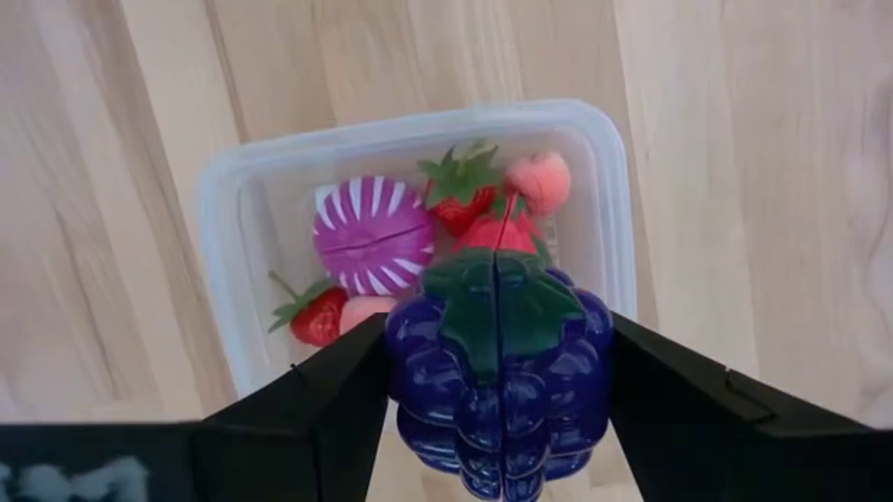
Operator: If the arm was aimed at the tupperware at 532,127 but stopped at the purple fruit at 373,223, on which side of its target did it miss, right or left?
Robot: left
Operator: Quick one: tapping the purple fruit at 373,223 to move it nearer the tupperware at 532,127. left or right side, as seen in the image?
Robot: left
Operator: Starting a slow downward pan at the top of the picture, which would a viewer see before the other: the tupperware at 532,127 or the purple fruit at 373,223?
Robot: the tupperware
